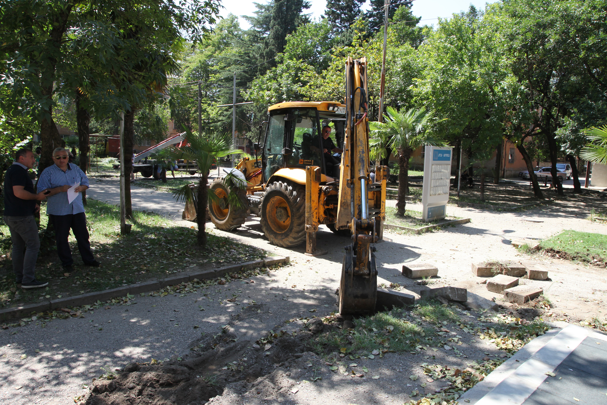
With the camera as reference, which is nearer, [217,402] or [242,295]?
[217,402]

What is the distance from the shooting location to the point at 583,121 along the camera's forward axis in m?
16.7

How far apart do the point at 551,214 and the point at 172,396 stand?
1606cm

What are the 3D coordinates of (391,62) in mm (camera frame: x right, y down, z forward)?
(5087, -8137, 22906)

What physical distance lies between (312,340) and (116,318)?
102 inches

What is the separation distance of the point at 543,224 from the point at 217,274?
11.2 meters

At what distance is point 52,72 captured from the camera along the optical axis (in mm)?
5379

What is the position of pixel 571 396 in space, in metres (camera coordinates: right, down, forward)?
(2.31, 1.67, 3.39)

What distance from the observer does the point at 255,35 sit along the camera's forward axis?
3884 cm

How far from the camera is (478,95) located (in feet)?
53.5

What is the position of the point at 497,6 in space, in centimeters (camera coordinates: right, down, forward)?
(1129, -1143, 2297)

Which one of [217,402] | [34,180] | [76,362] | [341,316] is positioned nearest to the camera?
[217,402]

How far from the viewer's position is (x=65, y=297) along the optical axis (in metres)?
5.32

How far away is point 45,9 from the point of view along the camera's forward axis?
17.2ft

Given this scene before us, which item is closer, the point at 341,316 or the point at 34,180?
the point at 341,316

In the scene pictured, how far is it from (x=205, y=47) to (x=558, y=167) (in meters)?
39.8

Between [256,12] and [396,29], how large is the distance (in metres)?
14.8

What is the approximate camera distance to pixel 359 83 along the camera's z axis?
628cm

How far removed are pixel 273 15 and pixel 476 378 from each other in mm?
38830

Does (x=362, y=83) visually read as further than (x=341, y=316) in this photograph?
Yes

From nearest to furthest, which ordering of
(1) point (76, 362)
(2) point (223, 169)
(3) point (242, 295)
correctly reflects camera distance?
(1) point (76, 362)
(3) point (242, 295)
(2) point (223, 169)

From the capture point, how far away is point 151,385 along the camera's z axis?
137 inches

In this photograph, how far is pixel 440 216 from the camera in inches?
500
